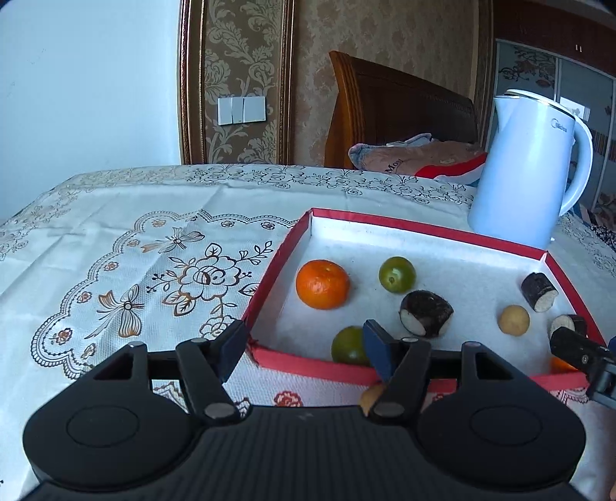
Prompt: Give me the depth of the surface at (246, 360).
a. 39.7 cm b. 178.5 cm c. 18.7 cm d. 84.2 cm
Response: c

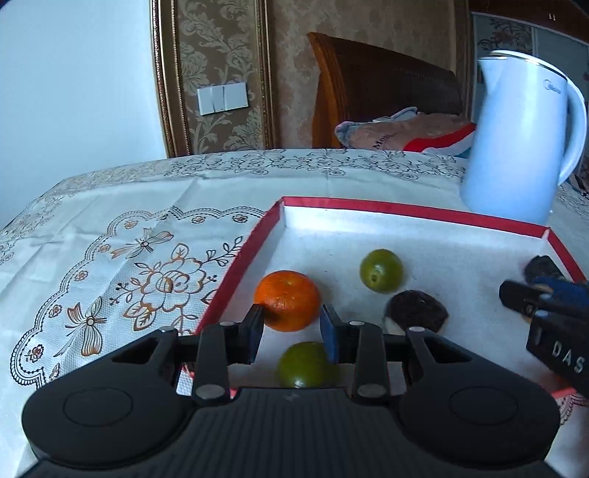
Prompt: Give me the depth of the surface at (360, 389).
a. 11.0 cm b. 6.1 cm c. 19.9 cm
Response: b

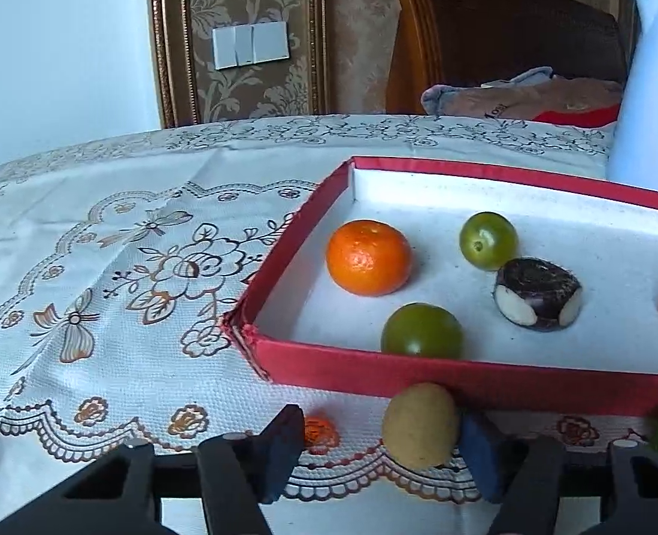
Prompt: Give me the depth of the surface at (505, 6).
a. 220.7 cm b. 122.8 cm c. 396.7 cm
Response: b

